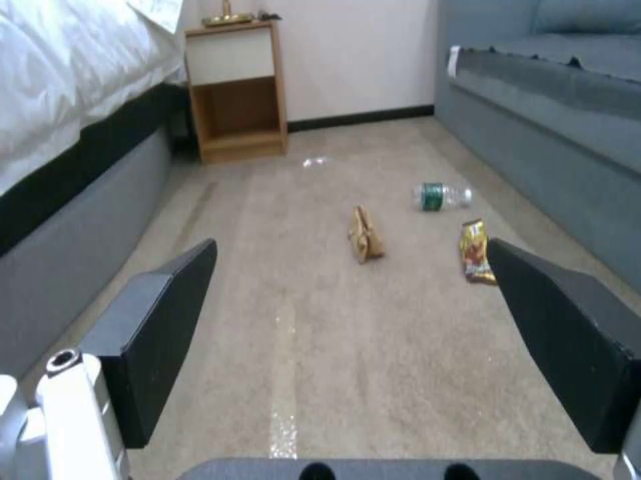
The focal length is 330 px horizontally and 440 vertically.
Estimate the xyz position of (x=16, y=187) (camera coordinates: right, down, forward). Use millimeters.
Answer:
(-598, -81, 631)

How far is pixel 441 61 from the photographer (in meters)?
1.63

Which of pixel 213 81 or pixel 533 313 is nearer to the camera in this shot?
pixel 533 313

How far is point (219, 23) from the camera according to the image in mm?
1374

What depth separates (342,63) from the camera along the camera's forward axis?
1.74 m

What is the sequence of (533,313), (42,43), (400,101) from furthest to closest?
(400,101)
(42,43)
(533,313)

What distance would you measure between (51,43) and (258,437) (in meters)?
0.75

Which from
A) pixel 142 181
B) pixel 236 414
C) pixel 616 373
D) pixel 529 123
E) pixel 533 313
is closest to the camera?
pixel 616 373

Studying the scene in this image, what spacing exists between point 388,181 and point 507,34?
2.948ft

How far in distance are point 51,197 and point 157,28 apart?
24.74 inches

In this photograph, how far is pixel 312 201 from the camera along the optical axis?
1147 millimetres

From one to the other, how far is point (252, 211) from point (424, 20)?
1.23 metres

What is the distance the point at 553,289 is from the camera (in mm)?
96

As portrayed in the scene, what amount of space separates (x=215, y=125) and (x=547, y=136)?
1466mm

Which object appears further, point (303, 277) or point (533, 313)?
point (303, 277)

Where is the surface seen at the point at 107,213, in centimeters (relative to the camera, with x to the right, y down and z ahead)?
(-58.9, -5.9, 88.5)

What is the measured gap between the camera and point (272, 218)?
1.08 metres

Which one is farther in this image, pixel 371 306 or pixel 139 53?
pixel 139 53

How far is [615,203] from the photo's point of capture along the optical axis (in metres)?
0.68

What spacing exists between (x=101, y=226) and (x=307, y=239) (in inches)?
21.74

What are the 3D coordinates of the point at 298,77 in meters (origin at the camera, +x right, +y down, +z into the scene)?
(-0.133, -0.664, 1.751)

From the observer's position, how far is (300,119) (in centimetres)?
182.7

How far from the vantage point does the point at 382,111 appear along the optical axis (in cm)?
183.9
